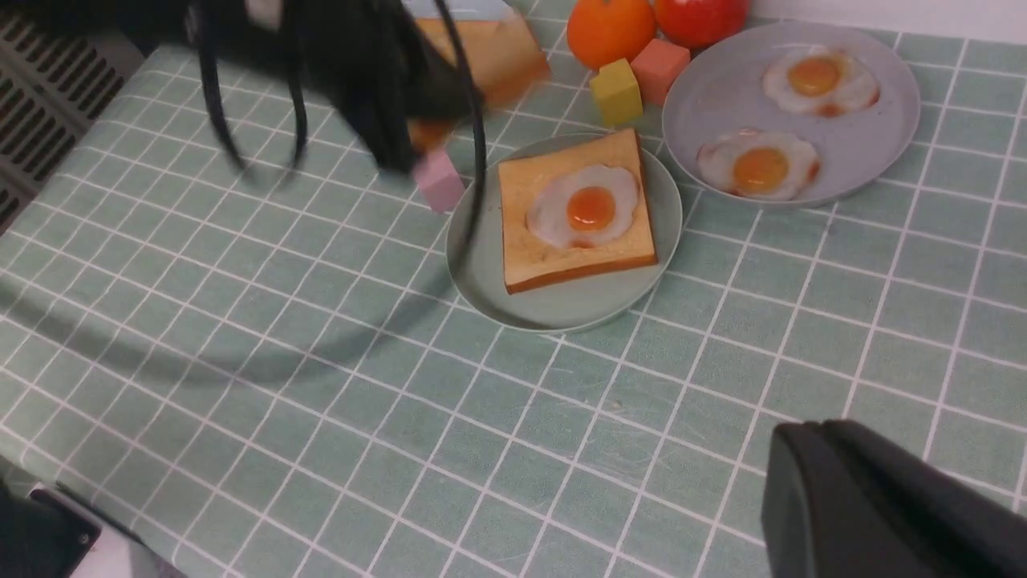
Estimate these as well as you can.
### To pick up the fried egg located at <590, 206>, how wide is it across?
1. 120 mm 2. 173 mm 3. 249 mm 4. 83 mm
4. 83 mm

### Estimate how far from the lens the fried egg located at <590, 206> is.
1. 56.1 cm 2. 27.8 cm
1. 56.1 cm

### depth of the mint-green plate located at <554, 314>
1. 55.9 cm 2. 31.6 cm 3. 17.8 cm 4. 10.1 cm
1. 55.9 cm

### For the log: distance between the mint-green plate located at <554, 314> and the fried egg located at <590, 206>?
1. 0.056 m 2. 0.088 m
2. 0.088 m

